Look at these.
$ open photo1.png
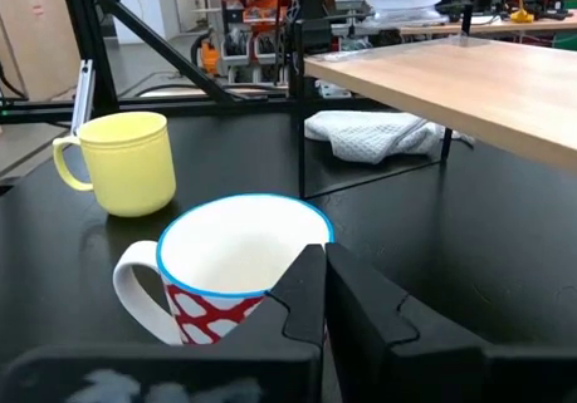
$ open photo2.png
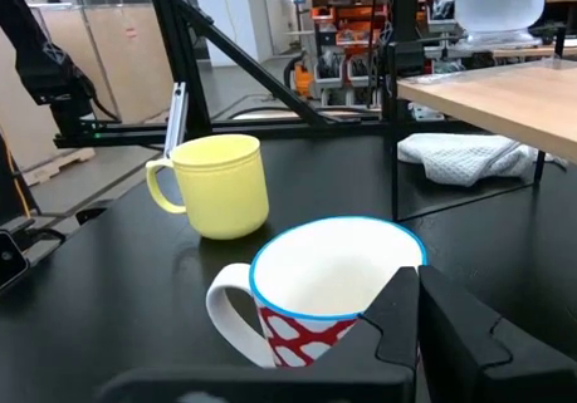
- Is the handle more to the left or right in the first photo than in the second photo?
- Left
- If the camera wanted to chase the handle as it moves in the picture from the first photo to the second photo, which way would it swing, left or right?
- Right
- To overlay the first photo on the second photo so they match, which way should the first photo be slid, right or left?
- Right
